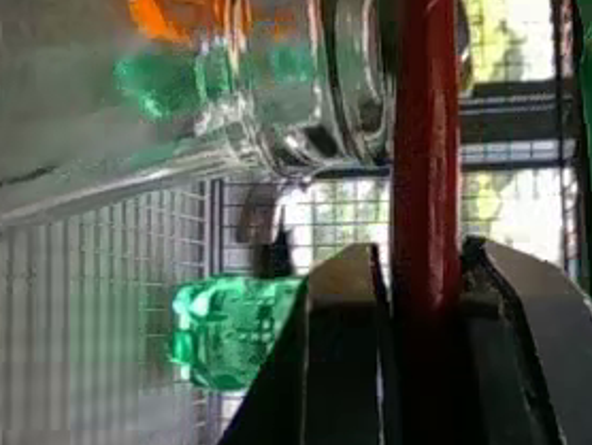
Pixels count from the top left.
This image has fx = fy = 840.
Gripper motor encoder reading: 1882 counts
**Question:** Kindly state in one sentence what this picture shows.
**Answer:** The picture shows a gripper at a long red object, with a clear container and a green bottle nearby in front of wire mesh.

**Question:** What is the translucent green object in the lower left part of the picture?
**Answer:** A green plastic bottle

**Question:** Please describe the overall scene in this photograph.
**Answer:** A dark gripper is positioned around a long red object that extends toward the top of the view. A clear, transparent container lies across the upper left, and a green plastic bottle is visible below it. Wire mesh and bright openings appear in the background.

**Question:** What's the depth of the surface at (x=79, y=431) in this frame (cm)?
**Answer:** 36.6 cm.

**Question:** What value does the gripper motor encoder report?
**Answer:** 1882 counts

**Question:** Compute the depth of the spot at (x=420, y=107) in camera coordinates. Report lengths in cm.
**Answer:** 8.1 cm.

